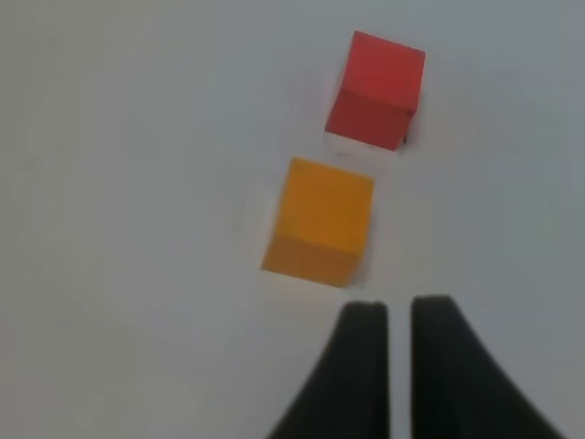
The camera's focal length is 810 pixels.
distance gripper fingertips→the small orange matte cube located at (x=325, y=208)? 23.7 centimetres
Say how far the tool tip is from the red block. 28.8 centimetres
